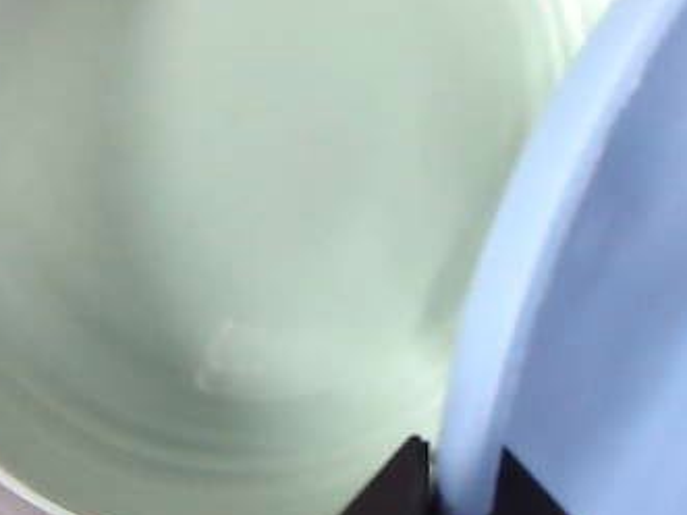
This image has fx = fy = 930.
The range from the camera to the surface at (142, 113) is 9.1 in.
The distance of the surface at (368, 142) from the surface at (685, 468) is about 4.9 in.
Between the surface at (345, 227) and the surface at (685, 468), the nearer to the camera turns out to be the surface at (685, 468).
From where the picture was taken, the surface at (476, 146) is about 9.9 in away.
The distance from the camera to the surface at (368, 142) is 10.0 in.
